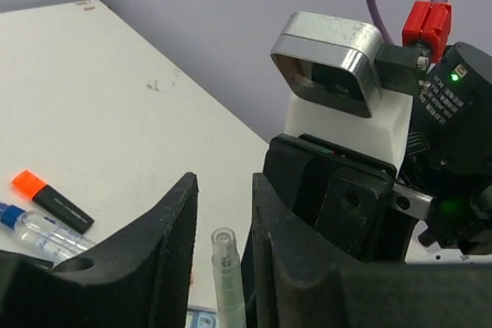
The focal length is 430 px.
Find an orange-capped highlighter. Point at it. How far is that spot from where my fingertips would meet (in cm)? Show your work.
Where the fingertips would meet: at (219, 203), depth ~ 14.8 cm
Orange-capped highlighter: at (28, 183), depth ~ 51.0 cm
Ahead = object depth - fingertip depth = 51.0 - 14.8 = 36.2 cm
Right of the fingertips ~ -24.9 cm
Down from the fingertips ~ 3.7 cm
Distance = sqrt(ahead**2 + right**2 + down**2) = sqrt(36.2**2 + (-24.9)**2 + 3.7**2) = 44.1 cm
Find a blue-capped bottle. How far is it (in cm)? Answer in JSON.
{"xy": [36, 230], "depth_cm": 46.2}
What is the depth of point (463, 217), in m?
0.273
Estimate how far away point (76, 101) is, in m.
0.659
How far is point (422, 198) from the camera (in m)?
0.179
